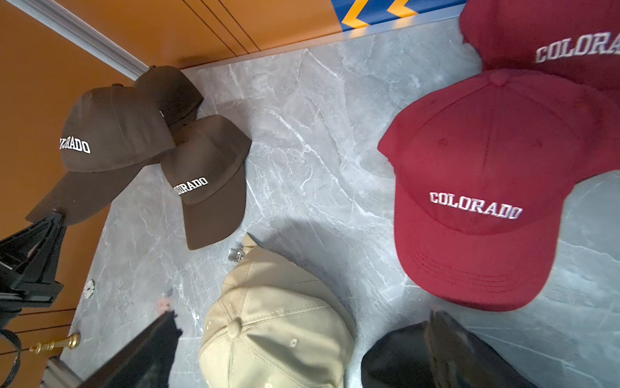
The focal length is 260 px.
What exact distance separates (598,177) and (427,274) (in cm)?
20.0

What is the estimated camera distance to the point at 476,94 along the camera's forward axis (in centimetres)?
24.6

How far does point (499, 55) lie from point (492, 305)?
0.887ft

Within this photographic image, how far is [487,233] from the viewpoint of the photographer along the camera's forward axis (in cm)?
27.7

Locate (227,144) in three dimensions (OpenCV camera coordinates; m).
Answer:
(-0.150, -0.085, 0.452)

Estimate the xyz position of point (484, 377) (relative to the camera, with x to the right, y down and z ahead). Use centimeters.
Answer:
(4.5, 4.4, 7.1)

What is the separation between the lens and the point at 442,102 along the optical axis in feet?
0.868

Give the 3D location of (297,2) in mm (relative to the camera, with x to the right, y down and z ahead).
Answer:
(-24, -325, 450)

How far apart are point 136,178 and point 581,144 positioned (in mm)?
799

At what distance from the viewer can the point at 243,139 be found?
48.1 cm

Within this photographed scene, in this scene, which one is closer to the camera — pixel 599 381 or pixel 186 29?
pixel 599 381

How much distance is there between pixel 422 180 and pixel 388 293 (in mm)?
147

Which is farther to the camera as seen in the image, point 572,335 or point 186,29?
point 186,29

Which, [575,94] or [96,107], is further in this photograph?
[96,107]

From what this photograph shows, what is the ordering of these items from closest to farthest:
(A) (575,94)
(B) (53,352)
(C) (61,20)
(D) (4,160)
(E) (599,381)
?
1. (A) (575,94)
2. (E) (599,381)
3. (D) (4,160)
4. (C) (61,20)
5. (B) (53,352)

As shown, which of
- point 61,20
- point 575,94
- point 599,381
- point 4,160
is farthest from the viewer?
point 61,20

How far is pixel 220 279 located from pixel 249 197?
14.5cm

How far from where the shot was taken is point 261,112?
1.679 ft

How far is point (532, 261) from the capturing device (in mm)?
277

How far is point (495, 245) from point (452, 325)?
24.5 cm

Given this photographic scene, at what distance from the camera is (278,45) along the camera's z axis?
1.839 feet

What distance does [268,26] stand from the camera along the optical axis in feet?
1.678

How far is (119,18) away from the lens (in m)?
0.561
